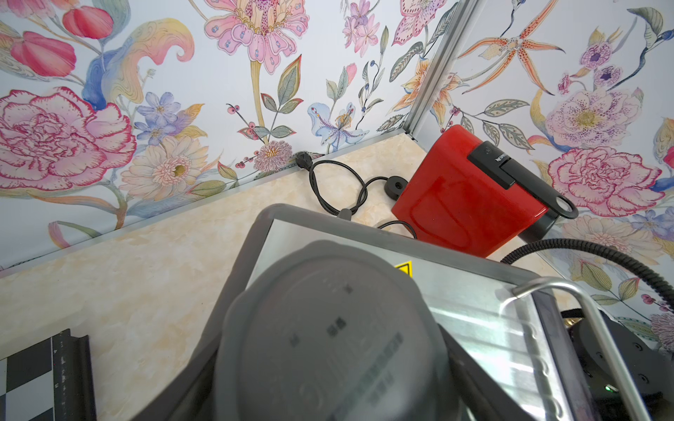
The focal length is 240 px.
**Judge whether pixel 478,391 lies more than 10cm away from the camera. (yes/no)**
No.

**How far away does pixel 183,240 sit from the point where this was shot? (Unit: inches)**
Approx. 15.9in.

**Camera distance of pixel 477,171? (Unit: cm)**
Approx. 36.5cm.

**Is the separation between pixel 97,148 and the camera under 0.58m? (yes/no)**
Yes.

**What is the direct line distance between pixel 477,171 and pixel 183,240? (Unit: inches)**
Approx. 19.4in.

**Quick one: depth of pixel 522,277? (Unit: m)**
Approx. 0.149m.

